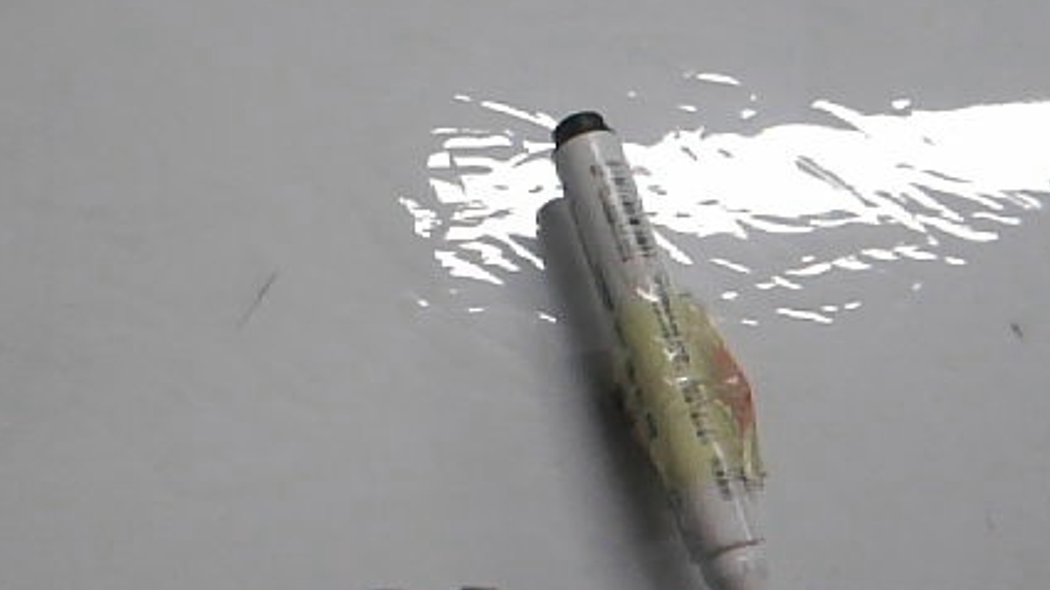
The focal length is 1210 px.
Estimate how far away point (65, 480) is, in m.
0.274
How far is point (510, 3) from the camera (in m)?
0.325
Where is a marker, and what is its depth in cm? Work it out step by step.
Location: (685, 393)
Edge pixels: (561, 123), (767, 574)
Span in the image = √((767 - 561)² + (574 - 123)²) = 496 px
Actual span ≈ 11.4 cm
Distance = focal length · actual span / span in the image = 1210 · 11.4 / 496 = 27.8 cm
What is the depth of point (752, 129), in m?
0.310
